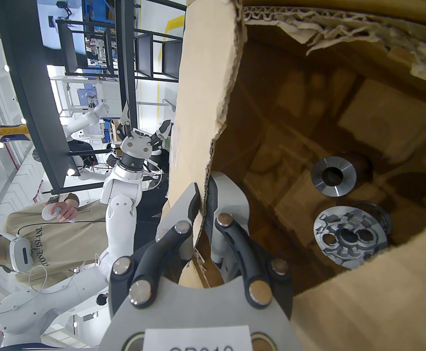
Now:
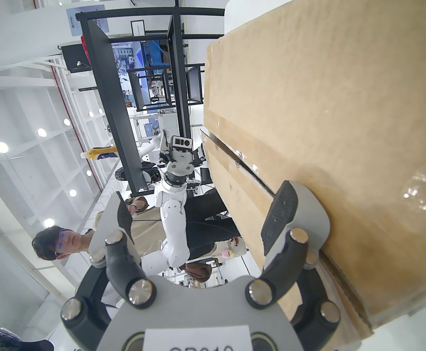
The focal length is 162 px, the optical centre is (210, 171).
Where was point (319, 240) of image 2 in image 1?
moved
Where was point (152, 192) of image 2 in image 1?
[83, 186]
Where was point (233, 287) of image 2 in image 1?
on the gripper
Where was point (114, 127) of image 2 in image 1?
[24, 99]
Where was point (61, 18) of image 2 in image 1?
out of view
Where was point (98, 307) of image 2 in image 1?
on the gripper
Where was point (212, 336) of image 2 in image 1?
on the gripper
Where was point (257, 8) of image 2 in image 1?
out of view
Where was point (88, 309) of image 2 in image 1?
on the gripper
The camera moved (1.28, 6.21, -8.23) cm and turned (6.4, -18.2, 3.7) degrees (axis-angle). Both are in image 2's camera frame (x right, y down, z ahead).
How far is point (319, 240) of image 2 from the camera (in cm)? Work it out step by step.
In image 1: it moved, so can't triangulate
Depth by eye ≈ 7.4 cm
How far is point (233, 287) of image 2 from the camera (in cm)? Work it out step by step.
In image 1: it moves with the camera, so can't triangulate
Depth by eye ≈ 5.8 cm
